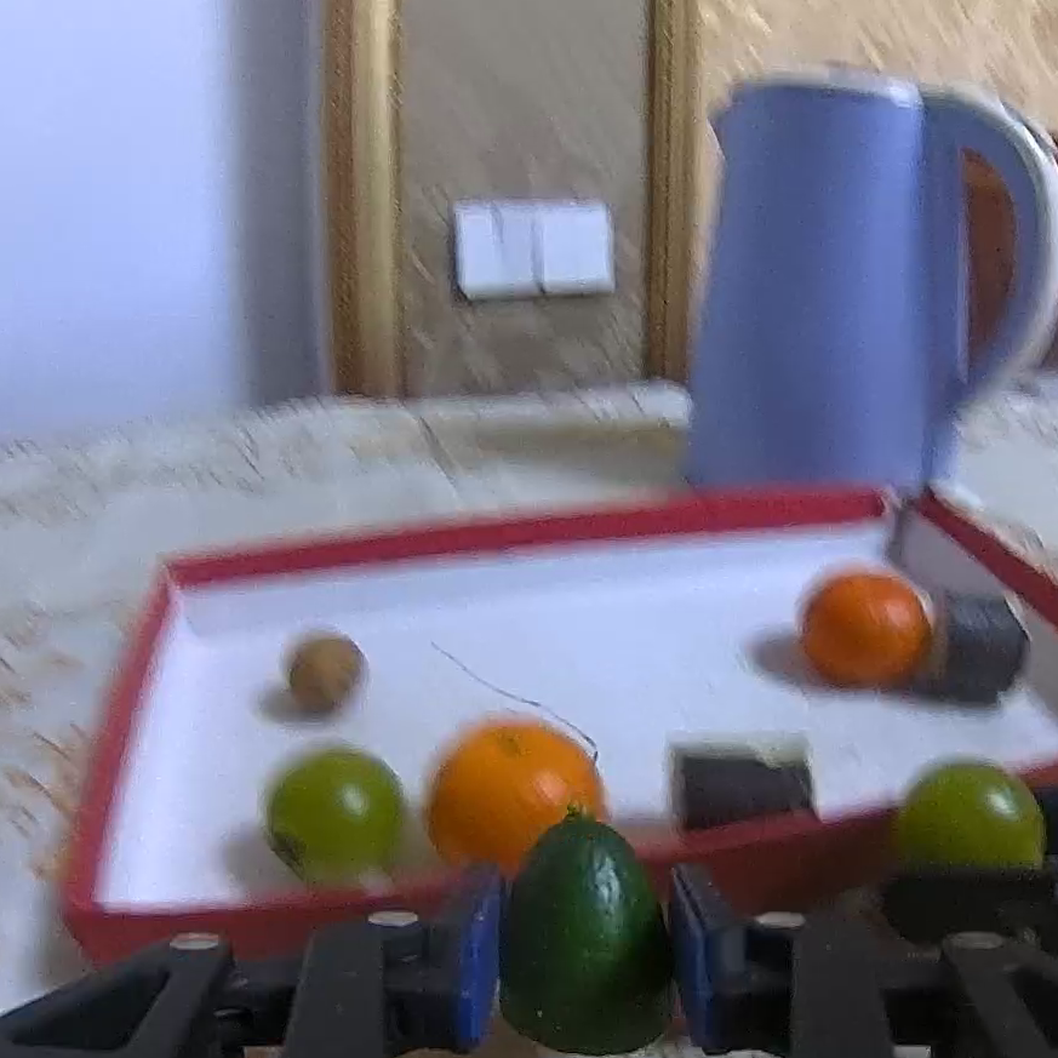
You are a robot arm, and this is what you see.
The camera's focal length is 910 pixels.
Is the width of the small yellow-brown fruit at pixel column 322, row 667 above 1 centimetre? yes
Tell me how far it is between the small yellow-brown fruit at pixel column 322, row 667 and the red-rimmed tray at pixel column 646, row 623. 11.8 centimetres
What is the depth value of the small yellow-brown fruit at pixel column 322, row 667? 26.2 centimetres
